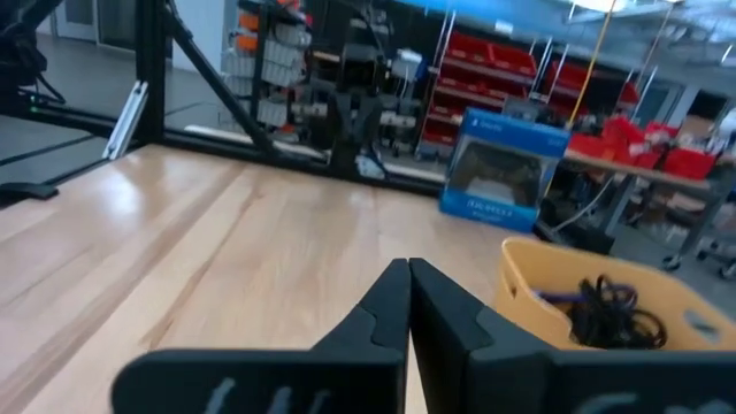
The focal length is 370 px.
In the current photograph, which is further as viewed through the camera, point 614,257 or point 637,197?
point 637,197

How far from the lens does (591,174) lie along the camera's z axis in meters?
3.610

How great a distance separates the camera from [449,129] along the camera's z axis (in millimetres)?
4038

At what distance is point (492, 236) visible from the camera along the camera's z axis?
62.9 centimetres

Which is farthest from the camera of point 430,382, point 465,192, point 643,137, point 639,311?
point 643,137

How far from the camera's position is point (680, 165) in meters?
2.511

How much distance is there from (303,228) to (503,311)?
0.894 feet

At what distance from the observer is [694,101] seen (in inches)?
172.14

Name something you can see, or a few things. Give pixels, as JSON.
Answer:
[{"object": "tray", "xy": [523, 282]}, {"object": "blue-purple cord", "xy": [562, 296]}]

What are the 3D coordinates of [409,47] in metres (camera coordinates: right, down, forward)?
(0.423, -1.712, 3.927)

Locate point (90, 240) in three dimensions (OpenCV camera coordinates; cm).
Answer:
(-28.6, 3.2, 37.8)

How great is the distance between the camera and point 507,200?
660 millimetres

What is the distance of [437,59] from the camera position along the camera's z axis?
378.9cm

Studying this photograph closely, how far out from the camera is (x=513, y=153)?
24.66 inches

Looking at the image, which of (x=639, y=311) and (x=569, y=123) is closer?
(x=639, y=311)

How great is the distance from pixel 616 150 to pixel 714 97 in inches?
121.27

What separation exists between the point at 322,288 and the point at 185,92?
145.59 inches

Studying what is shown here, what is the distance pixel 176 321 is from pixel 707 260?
4.508 m
